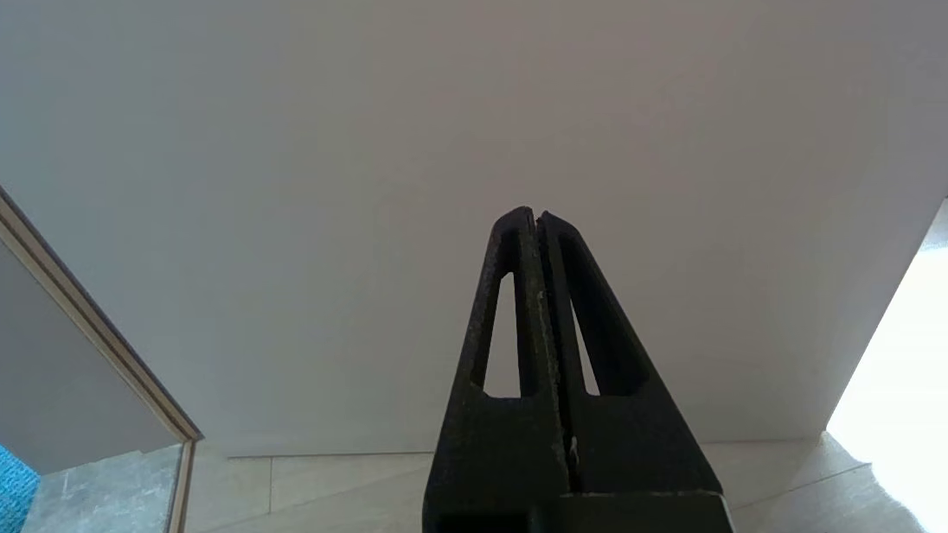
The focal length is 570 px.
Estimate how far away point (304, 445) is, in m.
0.88
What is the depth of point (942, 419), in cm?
85.1
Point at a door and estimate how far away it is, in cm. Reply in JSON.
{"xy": [449, 104], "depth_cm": 49.9}
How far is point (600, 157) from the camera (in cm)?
52.9
